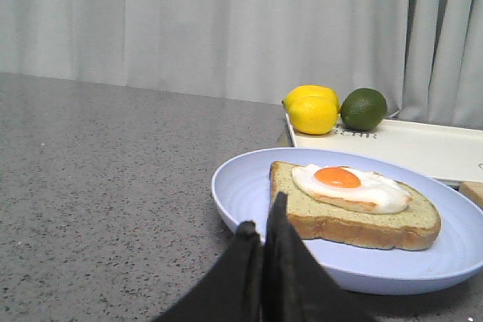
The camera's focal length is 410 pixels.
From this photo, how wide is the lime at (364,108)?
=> 2.9 in
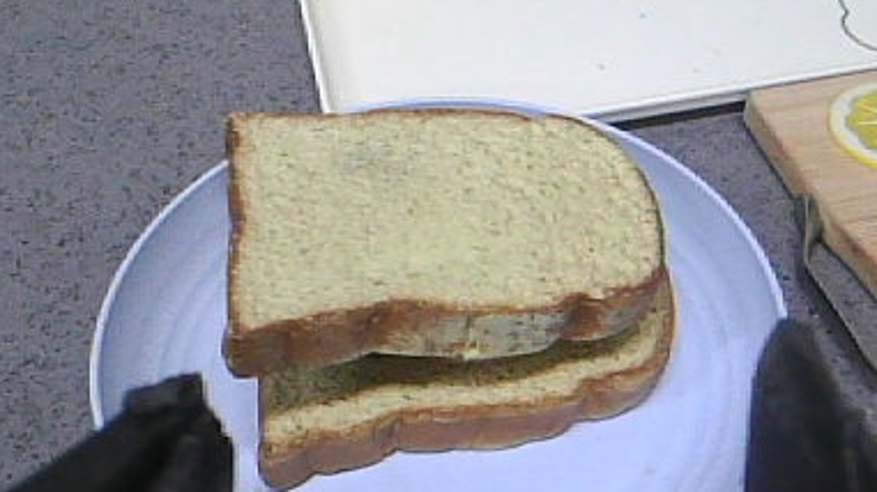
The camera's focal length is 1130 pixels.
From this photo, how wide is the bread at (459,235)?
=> 5.4 in
